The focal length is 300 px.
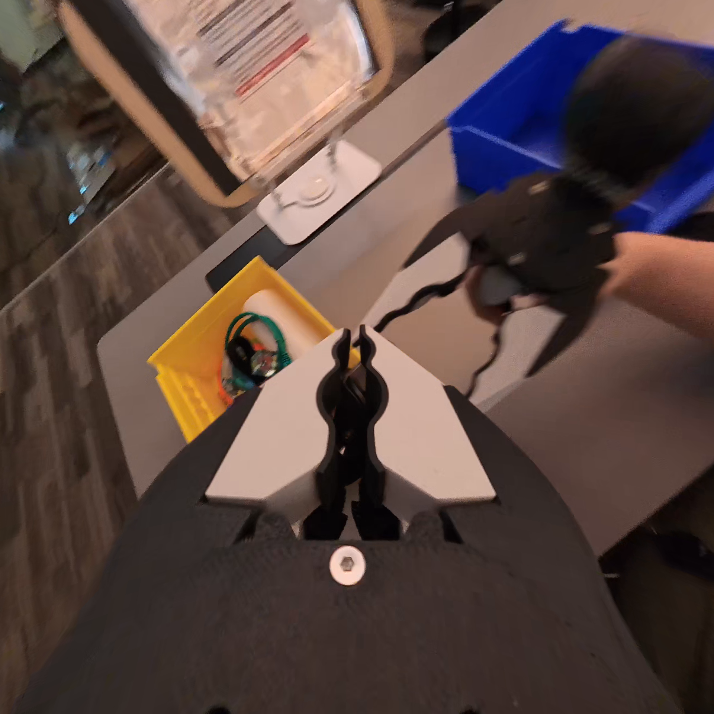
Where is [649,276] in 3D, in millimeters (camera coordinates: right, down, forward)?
(219, -60, 224)

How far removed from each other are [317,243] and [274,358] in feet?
0.874

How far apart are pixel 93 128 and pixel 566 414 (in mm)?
3486

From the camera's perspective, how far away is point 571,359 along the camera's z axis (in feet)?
1.167

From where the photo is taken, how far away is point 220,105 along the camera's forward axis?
376 mm

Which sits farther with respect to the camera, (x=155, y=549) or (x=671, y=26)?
(x=671, y=26)

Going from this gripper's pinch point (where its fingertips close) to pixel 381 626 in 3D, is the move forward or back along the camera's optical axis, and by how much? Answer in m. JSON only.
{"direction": "back", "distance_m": 0.109}

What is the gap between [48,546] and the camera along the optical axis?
4.609ft

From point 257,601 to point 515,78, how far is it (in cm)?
63.0

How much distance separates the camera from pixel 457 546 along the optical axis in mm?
53

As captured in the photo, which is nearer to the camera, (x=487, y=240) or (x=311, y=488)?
(x=311, y=488)

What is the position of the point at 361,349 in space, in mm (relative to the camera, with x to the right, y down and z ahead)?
(2, -3, 129)

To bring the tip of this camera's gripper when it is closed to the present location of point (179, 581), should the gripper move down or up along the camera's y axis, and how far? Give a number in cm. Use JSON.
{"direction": "down", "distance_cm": 5.1}

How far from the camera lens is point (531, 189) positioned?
0.583ft

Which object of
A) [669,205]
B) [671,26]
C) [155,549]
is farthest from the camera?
[671,26]

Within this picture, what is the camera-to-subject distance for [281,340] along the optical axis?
1.246 ft

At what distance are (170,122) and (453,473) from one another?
500 mm

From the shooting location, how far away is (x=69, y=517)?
1.424 meters

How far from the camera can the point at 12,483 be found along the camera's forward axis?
162.3 cm

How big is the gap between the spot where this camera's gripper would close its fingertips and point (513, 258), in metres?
0.107

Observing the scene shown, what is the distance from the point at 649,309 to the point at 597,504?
19.6 cm

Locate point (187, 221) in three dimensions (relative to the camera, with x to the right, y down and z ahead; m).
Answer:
(-1.106, -0.880, 1.951)

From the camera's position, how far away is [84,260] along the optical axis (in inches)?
86.06

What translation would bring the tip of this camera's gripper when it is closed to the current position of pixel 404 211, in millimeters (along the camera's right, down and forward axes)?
(80, -232, 355)

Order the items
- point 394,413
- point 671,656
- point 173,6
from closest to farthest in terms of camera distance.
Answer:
point 394,413 → point 671,656 → point 173,6

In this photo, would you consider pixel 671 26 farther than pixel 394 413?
Yes

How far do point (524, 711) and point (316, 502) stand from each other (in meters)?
0.049
